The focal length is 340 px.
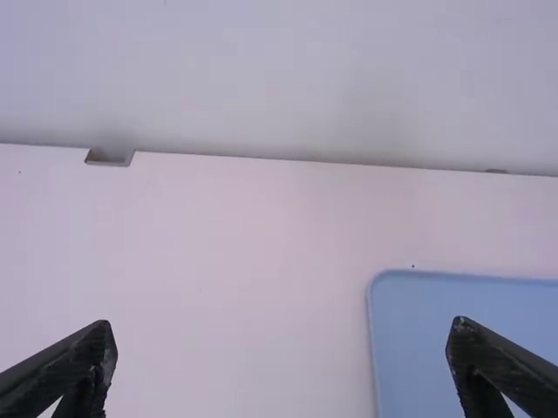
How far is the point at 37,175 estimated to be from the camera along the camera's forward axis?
0.460m

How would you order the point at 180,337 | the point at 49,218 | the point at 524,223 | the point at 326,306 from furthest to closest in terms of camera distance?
1. the point at 524,223
2. the point at 49,218
3. the point at 326,306
4. the point at 180,337

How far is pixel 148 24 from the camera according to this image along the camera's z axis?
0.374m

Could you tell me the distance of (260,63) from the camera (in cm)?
40.5

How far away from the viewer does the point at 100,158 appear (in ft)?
1.627

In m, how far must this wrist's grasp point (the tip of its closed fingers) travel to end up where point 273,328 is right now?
0.277

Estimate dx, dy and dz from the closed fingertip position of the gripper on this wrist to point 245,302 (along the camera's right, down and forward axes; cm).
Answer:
(-3.8, 6.3, 27.8)

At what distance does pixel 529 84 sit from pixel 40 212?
0.625m

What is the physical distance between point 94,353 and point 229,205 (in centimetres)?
36.6

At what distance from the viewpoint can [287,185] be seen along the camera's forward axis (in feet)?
1.547

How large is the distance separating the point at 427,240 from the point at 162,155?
38.1 centimetres

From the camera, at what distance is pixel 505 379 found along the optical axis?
0.071 meters

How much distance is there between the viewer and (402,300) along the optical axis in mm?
380

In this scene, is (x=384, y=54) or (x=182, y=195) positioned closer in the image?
(x=384, y=54)

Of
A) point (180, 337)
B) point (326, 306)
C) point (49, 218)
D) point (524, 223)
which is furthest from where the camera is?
point (524, 223)

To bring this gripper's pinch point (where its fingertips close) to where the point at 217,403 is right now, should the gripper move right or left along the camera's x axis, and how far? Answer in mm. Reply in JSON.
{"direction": "left", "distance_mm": 59}

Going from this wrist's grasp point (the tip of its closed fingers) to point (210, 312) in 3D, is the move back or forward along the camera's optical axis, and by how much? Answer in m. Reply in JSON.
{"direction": "forward", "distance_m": 0.269}

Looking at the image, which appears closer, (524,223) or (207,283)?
(207,283)

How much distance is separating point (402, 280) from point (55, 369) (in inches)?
14.77

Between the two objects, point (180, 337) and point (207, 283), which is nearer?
point (180, 337)

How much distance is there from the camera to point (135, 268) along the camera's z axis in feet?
1.275

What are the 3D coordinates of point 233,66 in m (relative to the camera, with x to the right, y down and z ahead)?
(-0.056, -0.177, 0.410)

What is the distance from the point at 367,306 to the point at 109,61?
16.48 inches

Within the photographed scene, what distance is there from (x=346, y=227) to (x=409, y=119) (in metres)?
0.173

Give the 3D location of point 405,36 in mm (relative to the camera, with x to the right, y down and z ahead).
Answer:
(138, -194, 372)

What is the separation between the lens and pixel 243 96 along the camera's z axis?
0.442 metres

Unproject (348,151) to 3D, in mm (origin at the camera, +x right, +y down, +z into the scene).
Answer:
(102, -92, 512)
